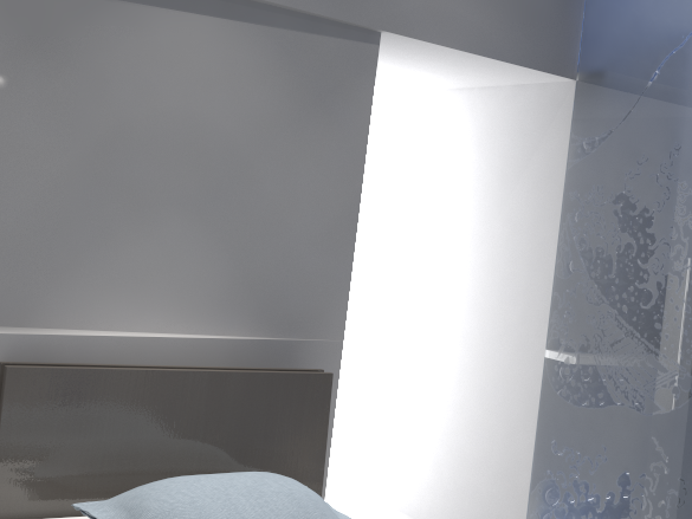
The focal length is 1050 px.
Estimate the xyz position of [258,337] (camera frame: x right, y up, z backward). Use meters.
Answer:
(-0.29, -0.26, -3.54)

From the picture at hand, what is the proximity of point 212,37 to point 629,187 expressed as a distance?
164 cm

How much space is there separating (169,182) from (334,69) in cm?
71

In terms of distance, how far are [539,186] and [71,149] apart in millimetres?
1999

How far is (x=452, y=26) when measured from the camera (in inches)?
150

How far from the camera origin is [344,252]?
3.69 meters

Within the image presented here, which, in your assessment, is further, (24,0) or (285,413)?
(285,413)

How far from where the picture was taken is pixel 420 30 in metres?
3.74

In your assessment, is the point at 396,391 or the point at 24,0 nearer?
the point at 24,0

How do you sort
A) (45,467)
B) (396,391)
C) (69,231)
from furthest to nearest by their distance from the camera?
(396,391)
(69,231)
(45,467)

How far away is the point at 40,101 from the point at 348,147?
1.06m

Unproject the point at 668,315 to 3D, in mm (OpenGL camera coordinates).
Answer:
(1144, -198, -3671)

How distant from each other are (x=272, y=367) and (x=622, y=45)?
71.3 inches

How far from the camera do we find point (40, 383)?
2963mm

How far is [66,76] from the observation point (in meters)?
3.13

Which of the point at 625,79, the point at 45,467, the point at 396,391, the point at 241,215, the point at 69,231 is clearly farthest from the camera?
the point at 396,391

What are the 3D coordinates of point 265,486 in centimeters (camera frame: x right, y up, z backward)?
(-22, -62, -292)

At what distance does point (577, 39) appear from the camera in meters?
4.17

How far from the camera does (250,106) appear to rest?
3448 millimetres

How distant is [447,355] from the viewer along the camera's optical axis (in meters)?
4.77

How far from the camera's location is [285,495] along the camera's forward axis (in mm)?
2903

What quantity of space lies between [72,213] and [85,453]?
0.70m

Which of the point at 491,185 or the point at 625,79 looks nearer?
the point at 625,79
